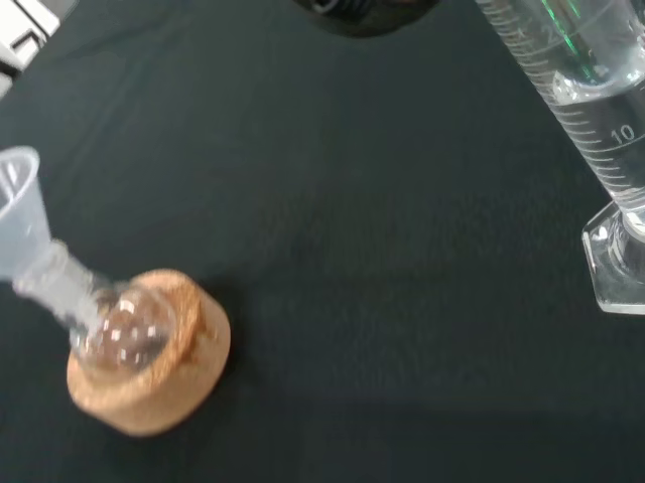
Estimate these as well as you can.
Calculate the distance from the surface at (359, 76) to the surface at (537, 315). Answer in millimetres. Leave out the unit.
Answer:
225
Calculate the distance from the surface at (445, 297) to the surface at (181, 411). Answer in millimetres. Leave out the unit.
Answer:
135
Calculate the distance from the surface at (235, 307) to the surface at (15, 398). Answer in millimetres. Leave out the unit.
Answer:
150
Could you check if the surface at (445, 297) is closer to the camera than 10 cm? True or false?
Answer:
False
